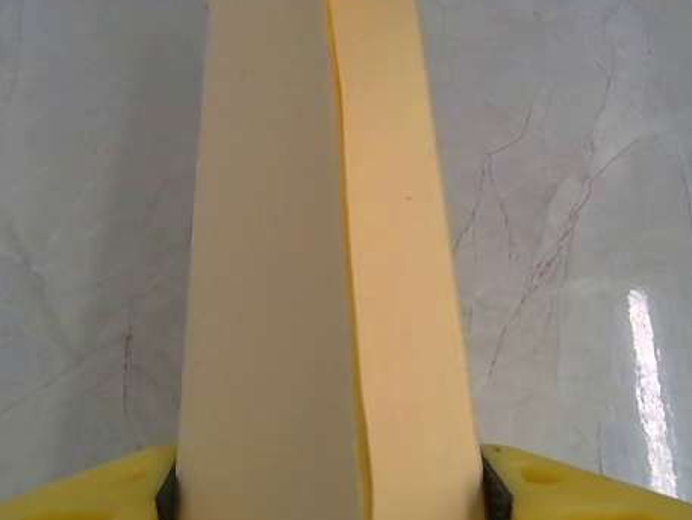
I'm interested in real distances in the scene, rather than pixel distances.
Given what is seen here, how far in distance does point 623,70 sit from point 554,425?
0.147 metres

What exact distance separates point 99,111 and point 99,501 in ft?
0.667

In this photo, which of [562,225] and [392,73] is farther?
[562,225]

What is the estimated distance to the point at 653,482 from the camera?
0.557 ft

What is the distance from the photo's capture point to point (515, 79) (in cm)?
23.8

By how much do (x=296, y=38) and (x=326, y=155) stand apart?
0.022 m

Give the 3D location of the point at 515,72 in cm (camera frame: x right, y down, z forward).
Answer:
(6.8, -7.6, 24.0)

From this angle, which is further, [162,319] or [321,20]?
[162,319]

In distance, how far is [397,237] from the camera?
0.091m

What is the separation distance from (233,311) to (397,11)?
0.227 ft

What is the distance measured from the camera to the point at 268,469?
0.229 feet

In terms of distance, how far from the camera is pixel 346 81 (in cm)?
10.5

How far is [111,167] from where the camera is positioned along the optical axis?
22.5 centimetres

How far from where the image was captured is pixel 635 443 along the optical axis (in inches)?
6.87

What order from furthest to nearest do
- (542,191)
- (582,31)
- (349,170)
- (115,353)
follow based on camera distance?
(582,31) > (542,191) > (115,353) > (349,170)

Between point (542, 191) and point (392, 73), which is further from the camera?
point (542, 191)

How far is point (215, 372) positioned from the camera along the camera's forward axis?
0.079m

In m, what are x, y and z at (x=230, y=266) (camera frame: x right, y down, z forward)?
(-0.017, 0.001, 0.086)

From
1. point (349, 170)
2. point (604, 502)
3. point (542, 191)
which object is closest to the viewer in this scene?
point (604, 502)

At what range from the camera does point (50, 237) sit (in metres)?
0.212

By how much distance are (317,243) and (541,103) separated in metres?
0.182

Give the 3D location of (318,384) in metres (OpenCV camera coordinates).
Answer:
(-0.003, 0.015, 0.072)
